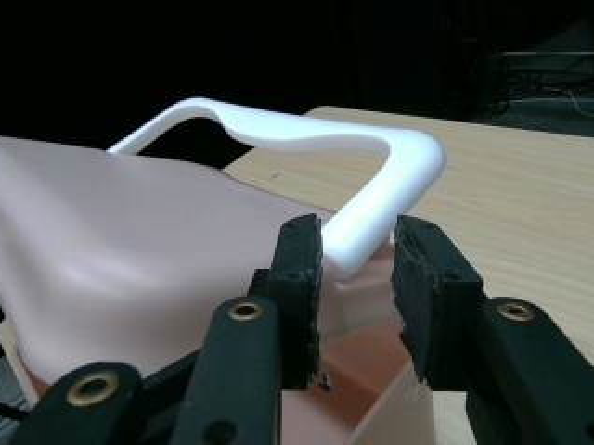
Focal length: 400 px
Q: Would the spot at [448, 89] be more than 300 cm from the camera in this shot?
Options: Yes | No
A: No
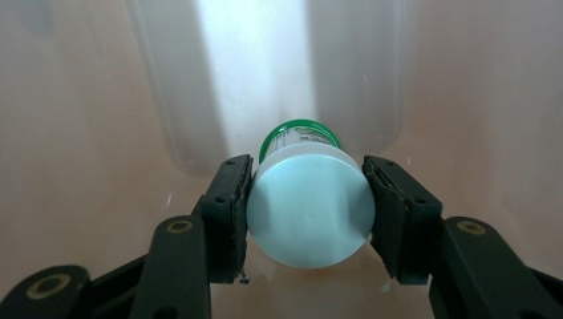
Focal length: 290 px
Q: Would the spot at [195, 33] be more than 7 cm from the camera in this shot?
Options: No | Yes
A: Yes
